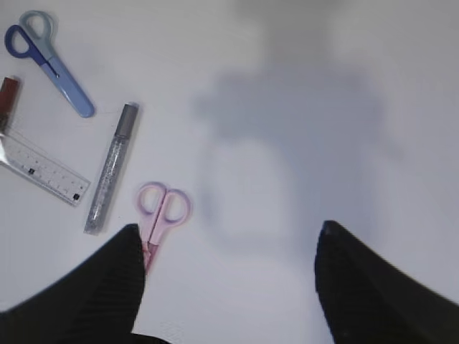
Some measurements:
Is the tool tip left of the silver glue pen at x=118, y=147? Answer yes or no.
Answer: No
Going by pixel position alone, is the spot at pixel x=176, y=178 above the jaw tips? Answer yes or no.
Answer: Yes.
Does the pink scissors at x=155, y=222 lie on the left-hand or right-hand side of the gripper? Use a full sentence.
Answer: For alignment with the pink scissors at x=155, y=222, the direction of travel is left.
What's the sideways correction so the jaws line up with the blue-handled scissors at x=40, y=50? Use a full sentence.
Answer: Measured sideways from the fingers, the position of the blue-handled scissors at x=40, y=50 is 0.179 meters to the left.
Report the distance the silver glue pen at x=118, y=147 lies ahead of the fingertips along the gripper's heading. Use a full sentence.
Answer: The remaining forward travel before the fingers are even with the silver glue pen at x=118, y=147 is 0.212 meters.
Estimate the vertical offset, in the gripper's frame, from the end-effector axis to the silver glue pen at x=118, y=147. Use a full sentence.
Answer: In the gripper's frame, the vertical correction needed to align with the silver glue pen at x=118, y=147 is 0.055 meters down.
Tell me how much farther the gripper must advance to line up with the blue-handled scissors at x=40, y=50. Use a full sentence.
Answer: The approach-axis offset between the TCP and the blue-handled scissors at x=40, y=50 is 0.267 meters.
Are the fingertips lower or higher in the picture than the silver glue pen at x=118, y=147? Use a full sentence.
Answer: In the picture, the fingertips appear lower than the silver glue pen at x=118, y=147.
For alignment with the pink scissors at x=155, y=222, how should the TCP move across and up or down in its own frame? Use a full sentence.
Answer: In the tool frame, pointing the fingers straight at the pink scissors at x=155, y=222 calls for a shift of 0.066 meters to the left and 0.121 meters down.
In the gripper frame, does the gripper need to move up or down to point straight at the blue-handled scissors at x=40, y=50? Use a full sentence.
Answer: In the gripper's frame, pointing straight at the blue-handled scissors at x=40, y=50 requires the gripper to move up.
